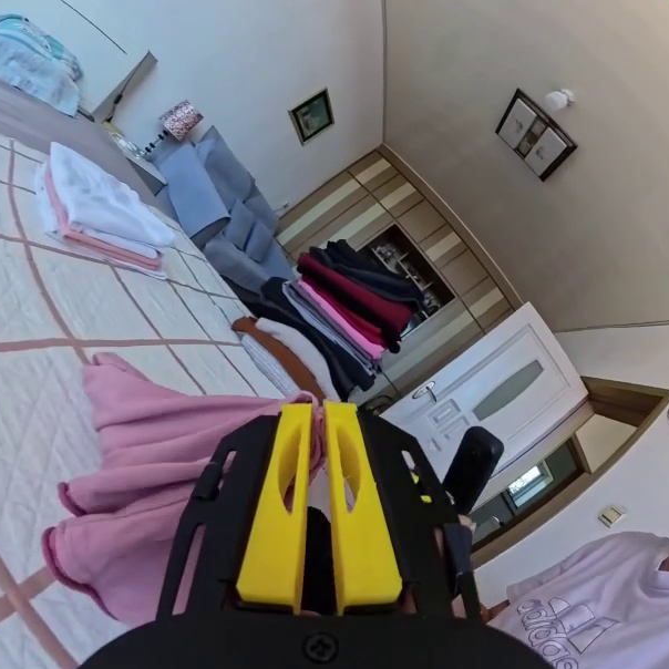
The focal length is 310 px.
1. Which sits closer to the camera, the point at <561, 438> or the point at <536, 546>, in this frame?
Going with the point at <536, 546>.
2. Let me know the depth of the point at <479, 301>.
That's 3.94 m.
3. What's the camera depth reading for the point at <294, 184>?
I'd estimate 3.74 m.
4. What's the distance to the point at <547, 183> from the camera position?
Roughly 2.27 m from the viewpoint.
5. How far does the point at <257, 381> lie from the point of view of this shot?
It's roughly 0.71 m from the lens.
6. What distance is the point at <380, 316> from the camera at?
The camera is 0.77 m from the point at <380, 316>.
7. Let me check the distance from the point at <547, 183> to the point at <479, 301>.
The distance is about 1.91 m.
